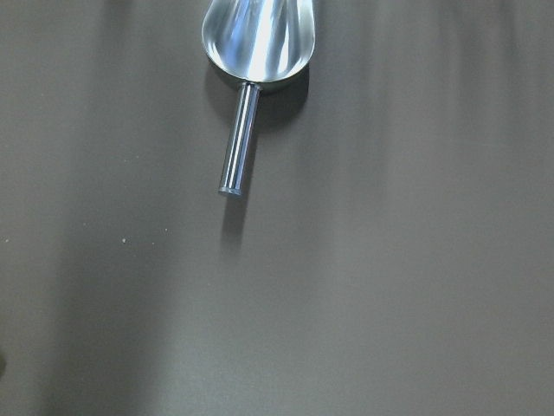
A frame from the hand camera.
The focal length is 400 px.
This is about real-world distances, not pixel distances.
Calculate the distance from the spot at 156,344 to the spot at 229,326.
64 mm
how far is it the spot at 17,399 to the spot at 82,305
90 mm
How much distance separates the camera from the spot at 312,237?
364 mm
Please tell me the depth of the spot at 82,305 as seen from the camera.
340 mm
Give the 3D distance separating the spot at 406,383 and the spot at 366,324.
63 mm
